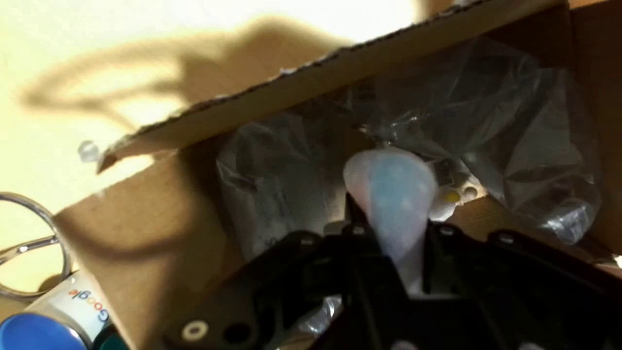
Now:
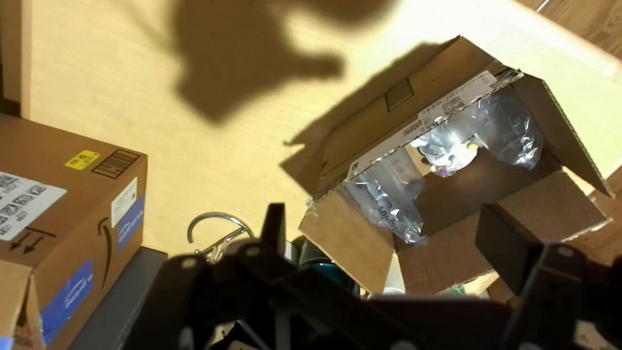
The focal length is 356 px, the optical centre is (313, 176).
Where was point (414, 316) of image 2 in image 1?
on the gripper
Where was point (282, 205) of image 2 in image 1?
moved
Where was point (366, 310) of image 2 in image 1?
on the gripper
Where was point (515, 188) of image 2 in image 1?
hidden
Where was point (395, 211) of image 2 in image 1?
hidden
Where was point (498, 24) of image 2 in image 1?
hidden
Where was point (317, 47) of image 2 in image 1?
out of view
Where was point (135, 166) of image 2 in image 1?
out of view
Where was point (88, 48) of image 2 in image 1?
out of view
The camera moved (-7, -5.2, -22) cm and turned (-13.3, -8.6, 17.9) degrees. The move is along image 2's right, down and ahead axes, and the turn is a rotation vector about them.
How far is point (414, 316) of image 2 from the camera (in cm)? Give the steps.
Match in image 1: it moves with the camera, so can't triangulate
Depth ≈ 8.9 cm
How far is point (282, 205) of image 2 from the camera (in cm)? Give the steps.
Match in image 1: it moved, so can't triangulate
Depth ≈ 14.8 cm
